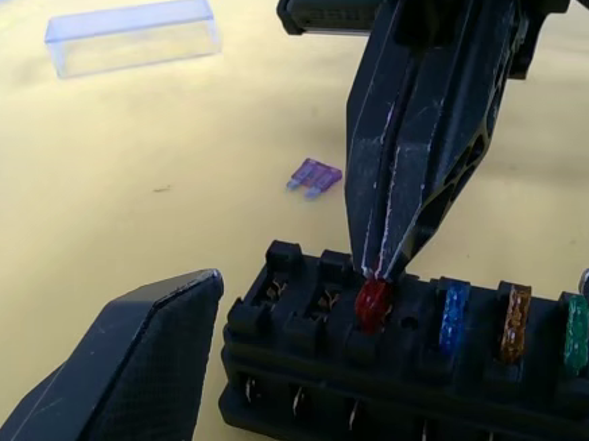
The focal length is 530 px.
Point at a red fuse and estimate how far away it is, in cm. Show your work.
Position in the image: (374, 300)
Opposite edges: (361, 328), (384, 279)
Size in pixels = √((384 − 361)² + (328 − 279)²) = 54 px
Physical size ≈ 1.3 cm
Distance = focal length × physical size / size in pixels = 530 × 1.3 / 54 = 12.8 cm
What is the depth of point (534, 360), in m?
0.124
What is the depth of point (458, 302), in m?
0.126
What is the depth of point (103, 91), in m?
0.302
